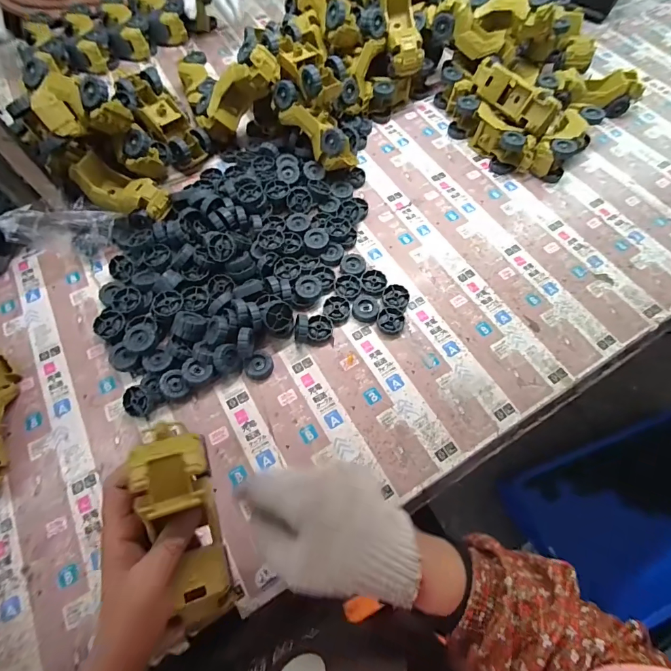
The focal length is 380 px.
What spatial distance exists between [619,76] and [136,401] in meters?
0.987

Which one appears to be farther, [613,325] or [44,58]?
[44,58]

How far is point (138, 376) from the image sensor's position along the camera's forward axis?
1.645ft

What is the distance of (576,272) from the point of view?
0.578 metres

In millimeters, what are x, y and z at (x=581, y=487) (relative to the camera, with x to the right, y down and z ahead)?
(715, 441, 1099)

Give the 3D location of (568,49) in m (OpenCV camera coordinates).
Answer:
(0.466, -0.572, 0.756)

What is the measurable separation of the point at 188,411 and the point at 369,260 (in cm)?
34.0

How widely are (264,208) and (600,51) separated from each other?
2.748ft

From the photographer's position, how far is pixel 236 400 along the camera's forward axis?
1.613 ft

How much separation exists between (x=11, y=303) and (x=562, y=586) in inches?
29.52

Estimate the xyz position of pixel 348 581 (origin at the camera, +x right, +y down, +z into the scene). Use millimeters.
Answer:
(10, 177, 272)

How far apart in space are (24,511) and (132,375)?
0.618 ft

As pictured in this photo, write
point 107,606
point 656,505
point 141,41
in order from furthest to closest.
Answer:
point 656,505 > point 141,41 > point 107,606

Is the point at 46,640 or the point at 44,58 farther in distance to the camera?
the point at 44,58

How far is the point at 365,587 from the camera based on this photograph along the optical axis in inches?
10.78

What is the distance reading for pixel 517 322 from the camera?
0.542 m

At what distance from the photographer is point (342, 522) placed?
0.932 ft

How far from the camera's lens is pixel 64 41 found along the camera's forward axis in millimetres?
755

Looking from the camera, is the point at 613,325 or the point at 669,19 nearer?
the point at 613,325

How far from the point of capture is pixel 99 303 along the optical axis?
21.46 inches

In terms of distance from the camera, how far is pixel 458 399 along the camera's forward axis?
49.3 cm

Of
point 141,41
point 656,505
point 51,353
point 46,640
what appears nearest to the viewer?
point 46,640

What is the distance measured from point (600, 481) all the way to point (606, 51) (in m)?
1.089
